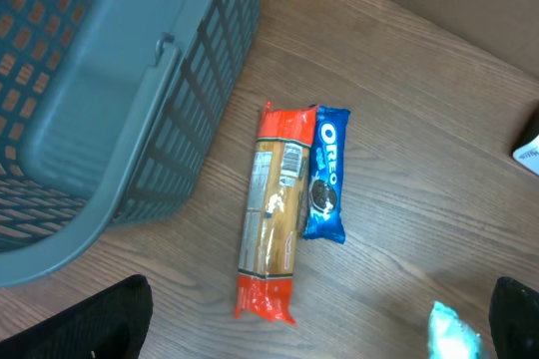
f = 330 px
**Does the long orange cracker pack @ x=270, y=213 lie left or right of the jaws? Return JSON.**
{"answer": "left"}

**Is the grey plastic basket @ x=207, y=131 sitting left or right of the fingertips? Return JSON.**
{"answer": "left"}

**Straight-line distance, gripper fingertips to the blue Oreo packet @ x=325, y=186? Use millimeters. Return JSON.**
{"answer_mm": 350}

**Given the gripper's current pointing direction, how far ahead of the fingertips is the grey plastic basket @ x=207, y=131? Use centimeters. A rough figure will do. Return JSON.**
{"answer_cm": 31}

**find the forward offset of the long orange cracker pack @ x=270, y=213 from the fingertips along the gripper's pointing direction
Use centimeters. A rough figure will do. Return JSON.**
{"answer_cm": 29}

